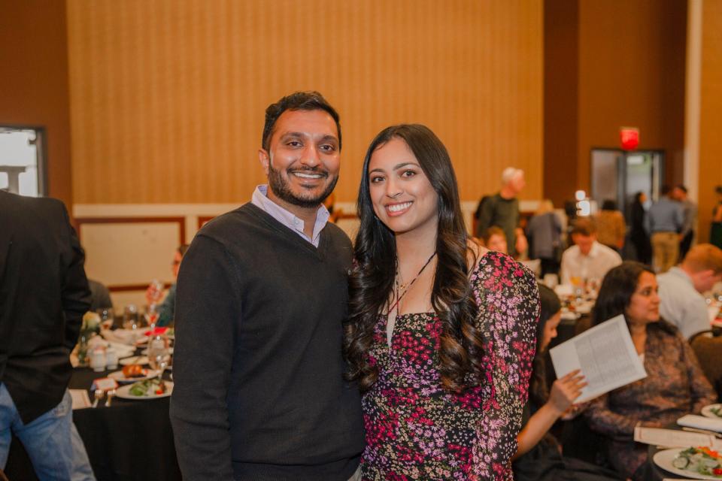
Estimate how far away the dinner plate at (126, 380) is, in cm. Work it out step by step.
Endpoints: (108, 376), (157, 374)
True size: about 24.1 cm
Size in pixels = sqrt((157 - 108)^2 + (376 - 374)^2) = 49 px
Focal length: about 660 px
Distance = focal length * true size / size in pixels = 660 * 24.1 / 49 = 324.6 cm
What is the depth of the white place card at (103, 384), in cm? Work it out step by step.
Endpoints: (91, 385), (118, 385)
True size: about 12.3 cm
Size in pixels = 118 - 91 = 27 px
Distance = focal length * true size / size in pixels = 660 * 12.3 / 27 = 300.7 cm
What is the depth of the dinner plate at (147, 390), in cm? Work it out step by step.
Endpoints: (113, 394), (173, 384)
True size: about 25.9 cm
Size in pixels = sqrt((173 - 113)^2 + (394 - 384)^2) = 61 px
Distance = focal length * true size / size in pixels = 660 * 25.9 / 61 = 280.2 cm
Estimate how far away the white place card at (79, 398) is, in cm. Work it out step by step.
Endpoints: (71, 402), (91, 402)
True size: about 8.4 cm
Size in pixels = 91 - 71 = 20 px
Distance = focal length * true size / size in pixels = 660 * 8.4 / 20 = 277.2 cm
